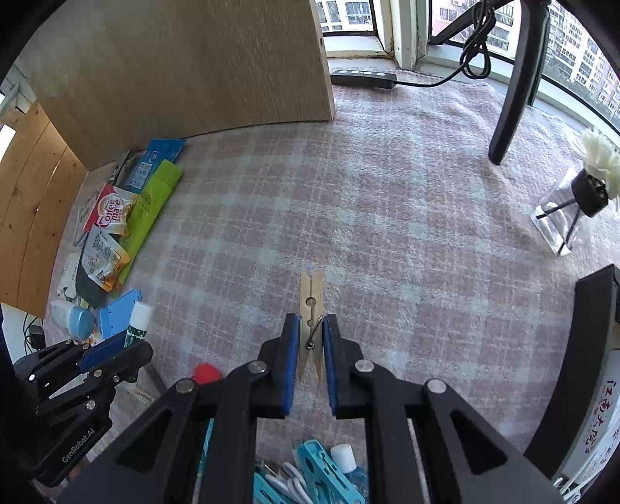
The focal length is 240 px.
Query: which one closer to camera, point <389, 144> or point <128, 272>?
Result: point <389, 144>
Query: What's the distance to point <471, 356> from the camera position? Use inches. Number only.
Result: 4.4
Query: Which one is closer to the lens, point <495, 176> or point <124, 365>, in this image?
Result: point <124, 365>
